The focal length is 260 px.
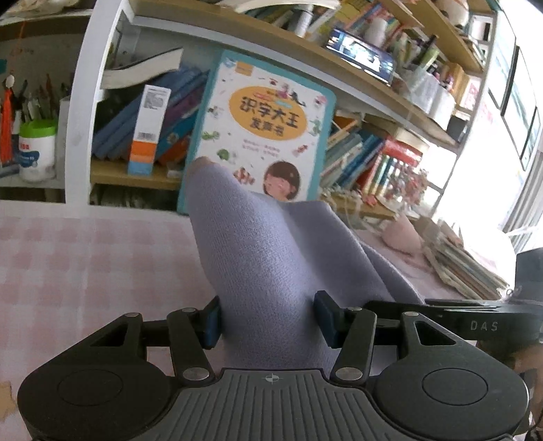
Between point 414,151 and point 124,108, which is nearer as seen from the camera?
point 124,108

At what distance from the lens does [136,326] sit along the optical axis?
79 mm

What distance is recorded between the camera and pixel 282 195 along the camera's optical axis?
447 millimetres

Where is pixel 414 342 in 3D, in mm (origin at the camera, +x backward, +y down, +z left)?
(-68, 38, -46)

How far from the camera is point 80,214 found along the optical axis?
29.5cm

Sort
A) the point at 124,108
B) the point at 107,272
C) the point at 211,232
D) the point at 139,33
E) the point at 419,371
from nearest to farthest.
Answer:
1. the point at 419,371
2. the point at 211,232
3. the point at 107,272
4. the point at 124,108
5. the point at 139,33

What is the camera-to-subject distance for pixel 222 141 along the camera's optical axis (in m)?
0.390

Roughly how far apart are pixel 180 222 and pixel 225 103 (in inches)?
7.72

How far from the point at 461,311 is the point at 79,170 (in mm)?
448

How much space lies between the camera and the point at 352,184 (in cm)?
65.4

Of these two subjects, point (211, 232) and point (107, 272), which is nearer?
point (211, 232)

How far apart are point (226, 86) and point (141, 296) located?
12.96 inches

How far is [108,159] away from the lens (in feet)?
1.262

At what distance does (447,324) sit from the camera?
127 mm

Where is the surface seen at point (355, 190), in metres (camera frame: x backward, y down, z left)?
(-0.626, -0.075, -0.209)

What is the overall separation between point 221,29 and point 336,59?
20.7 cm

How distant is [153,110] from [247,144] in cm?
15.8

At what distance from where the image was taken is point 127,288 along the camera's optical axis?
0.224m

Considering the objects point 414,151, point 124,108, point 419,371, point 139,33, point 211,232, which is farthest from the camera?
point 414,151

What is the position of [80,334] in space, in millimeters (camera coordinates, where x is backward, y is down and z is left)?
(-157, 91, 159)

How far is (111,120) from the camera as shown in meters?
0.355

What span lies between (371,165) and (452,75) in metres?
0.422

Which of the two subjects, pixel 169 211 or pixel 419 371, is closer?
pixel 419 371
